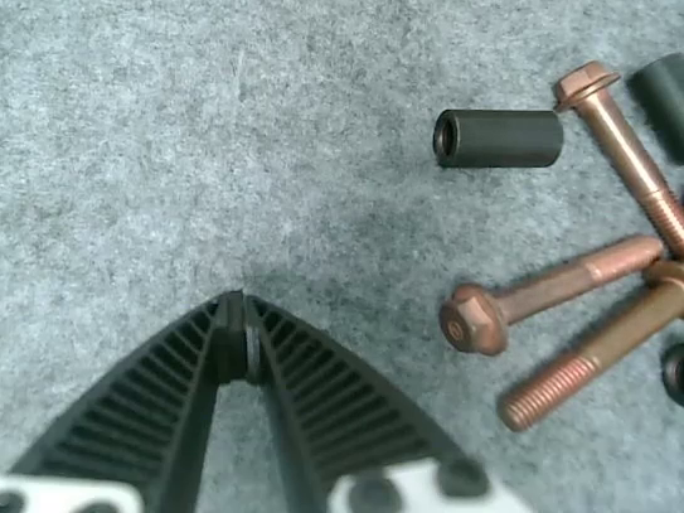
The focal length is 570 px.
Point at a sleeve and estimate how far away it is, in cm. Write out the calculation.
Position in the image: (498, 139)
Edge pixels: (498, 110), (498, 167)
Size in the image = 167 - 110 = 57 px
Physical size ≈ 1.7 cm
Depth = focal length × physical size / size in the image = 570 × 1.7 / 57 = 17.0 cm
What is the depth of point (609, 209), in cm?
18.5
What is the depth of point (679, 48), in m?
0.210
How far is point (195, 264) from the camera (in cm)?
16.4
